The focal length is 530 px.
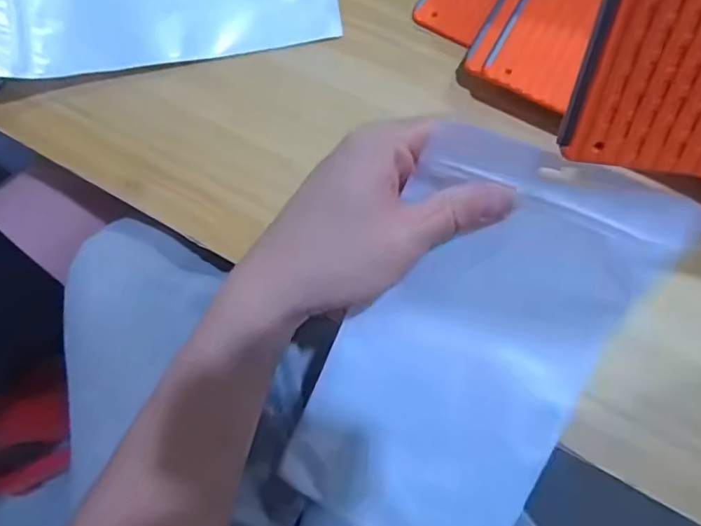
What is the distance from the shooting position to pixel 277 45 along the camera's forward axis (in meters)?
0.349

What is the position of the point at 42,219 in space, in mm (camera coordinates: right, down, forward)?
(-270, -38, 443)

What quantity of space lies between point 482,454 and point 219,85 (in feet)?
0.912

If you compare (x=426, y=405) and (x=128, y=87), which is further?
(x=128, y=87)

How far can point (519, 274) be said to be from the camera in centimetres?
29.9

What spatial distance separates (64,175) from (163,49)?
118 mm

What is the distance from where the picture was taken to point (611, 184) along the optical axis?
261 millimetres

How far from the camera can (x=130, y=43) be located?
34.4cm

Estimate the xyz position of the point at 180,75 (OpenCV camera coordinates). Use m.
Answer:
(-0.116, -0.127, 0.343)

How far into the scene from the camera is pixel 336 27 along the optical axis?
35.0cm

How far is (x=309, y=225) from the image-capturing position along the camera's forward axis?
0.248 m

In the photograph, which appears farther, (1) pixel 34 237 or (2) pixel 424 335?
(1) pixel 34 237

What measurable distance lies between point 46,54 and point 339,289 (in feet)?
0.889

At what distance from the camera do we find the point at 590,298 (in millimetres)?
286

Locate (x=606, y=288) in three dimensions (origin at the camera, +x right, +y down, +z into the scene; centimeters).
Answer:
(13.1, 1.2, 28.3)

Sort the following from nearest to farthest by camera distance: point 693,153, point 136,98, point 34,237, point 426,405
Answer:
point 693,153
point 426,405
point 136,98
point 34,237

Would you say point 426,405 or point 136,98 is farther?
point 136,98

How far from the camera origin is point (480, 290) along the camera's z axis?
302 mm

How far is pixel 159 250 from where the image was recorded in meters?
0.378

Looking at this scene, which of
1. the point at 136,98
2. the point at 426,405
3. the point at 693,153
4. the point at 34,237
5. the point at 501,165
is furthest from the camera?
the point at 34,237

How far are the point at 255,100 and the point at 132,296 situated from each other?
168 millimetres

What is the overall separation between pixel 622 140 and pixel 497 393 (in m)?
0.146

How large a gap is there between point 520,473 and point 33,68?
389 mm
